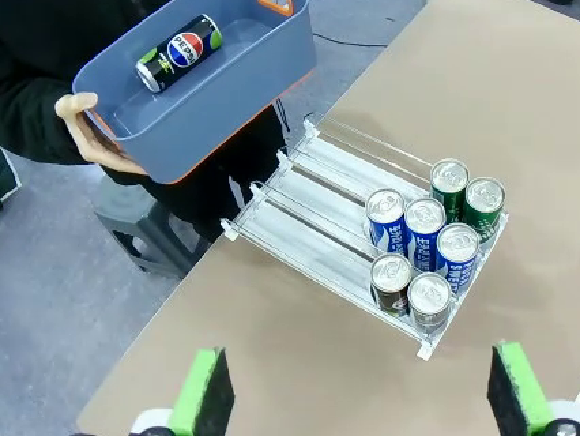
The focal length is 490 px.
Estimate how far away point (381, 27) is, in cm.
227.0
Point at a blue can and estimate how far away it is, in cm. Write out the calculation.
Position in the image: (384, 206)
Edges: (370, 225), (404, 221)
Size in the image = sqrt((404 - 370)^2 + (225 - 221)^2) = 34 px
True size: about 4.3 cm
Depth = focal length * true size / size in the image = 490 * 4.3 / 34 = 62.0 cm
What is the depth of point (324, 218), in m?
0.77
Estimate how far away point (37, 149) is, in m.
0.58
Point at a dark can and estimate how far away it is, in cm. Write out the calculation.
Position in the image: (391, 267)
Edges: (372, 284), (409, 284)
Size in the image = 409 - 372 = 37 px
True size: about 4.4 cm
Depth = focal length * true size / size in the image = 490 * 4.4 / 37 = 58.3 cm
